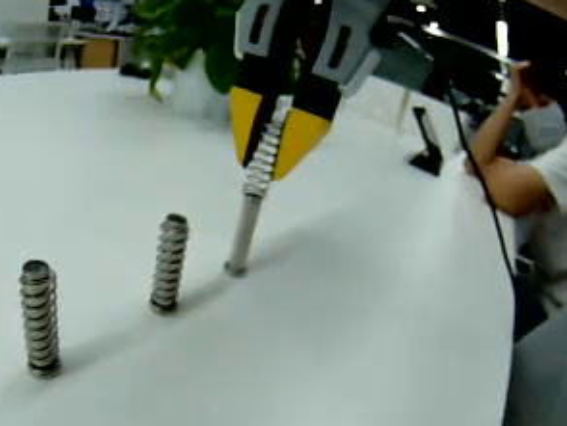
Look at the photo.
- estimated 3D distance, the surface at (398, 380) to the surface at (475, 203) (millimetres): 642
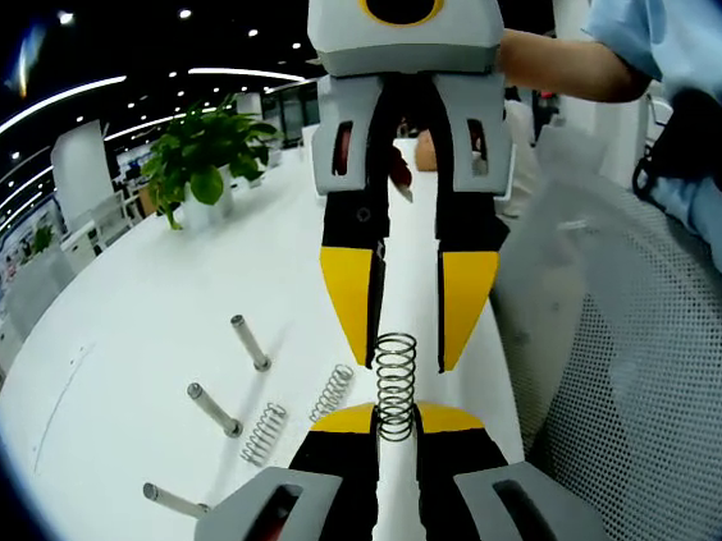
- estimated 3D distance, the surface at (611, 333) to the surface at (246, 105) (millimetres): 6681
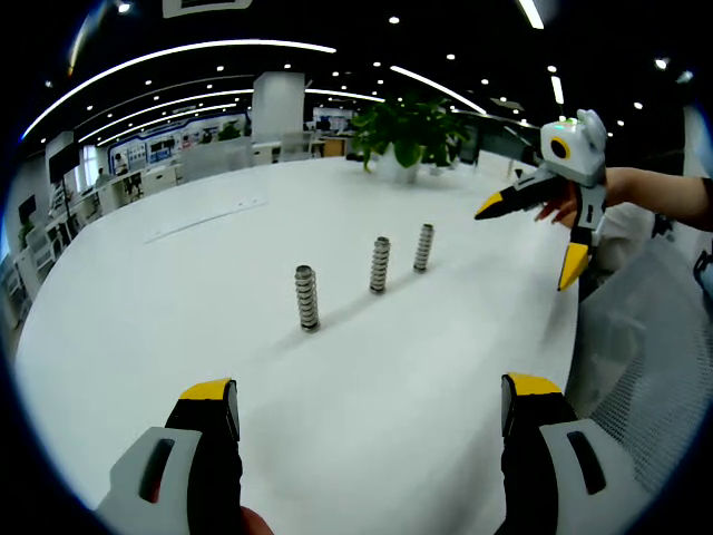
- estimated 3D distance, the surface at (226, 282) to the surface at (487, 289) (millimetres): 310
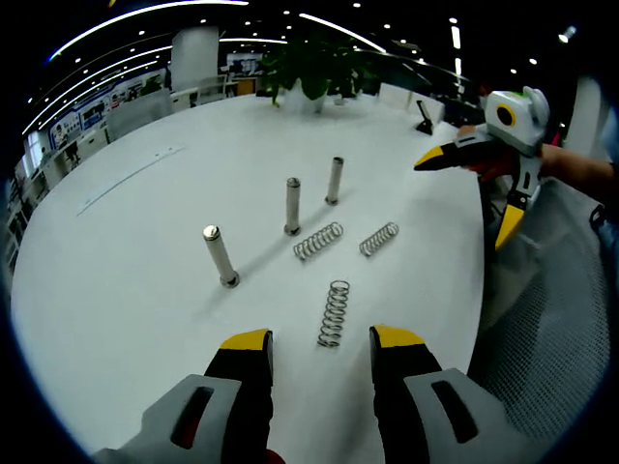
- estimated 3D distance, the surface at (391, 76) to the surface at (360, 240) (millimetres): 5495
